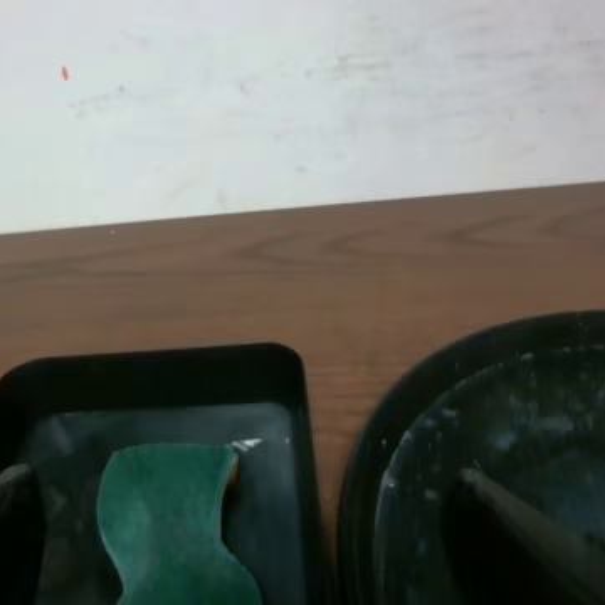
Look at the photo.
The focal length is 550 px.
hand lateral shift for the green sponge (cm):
3.9 to the left
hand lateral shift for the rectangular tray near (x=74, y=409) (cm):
11.2 to the left
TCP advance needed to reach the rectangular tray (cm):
22.1
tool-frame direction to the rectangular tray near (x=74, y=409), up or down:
down
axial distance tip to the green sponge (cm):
13.2
